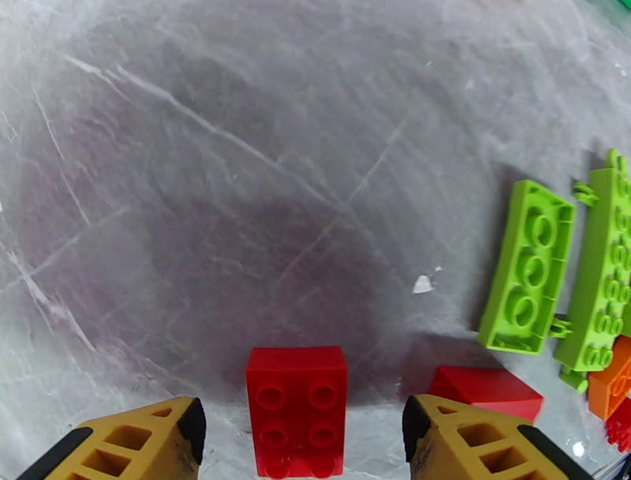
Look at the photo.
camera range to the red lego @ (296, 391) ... 96 mm
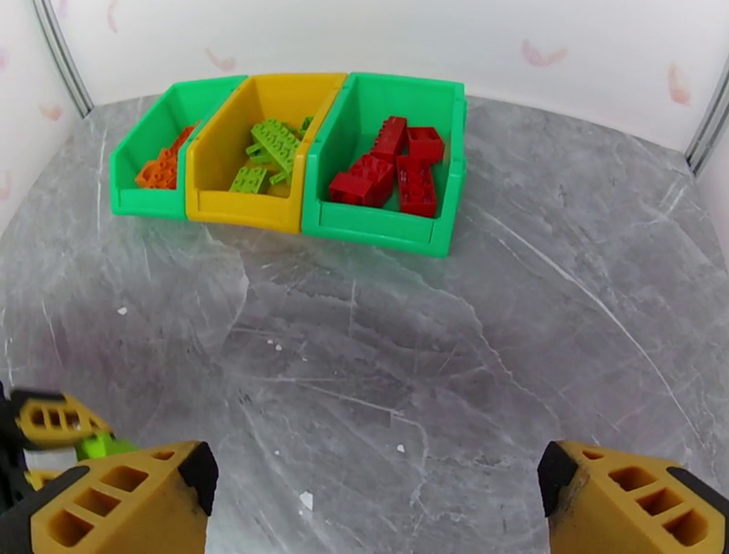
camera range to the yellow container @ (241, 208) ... 315 mm
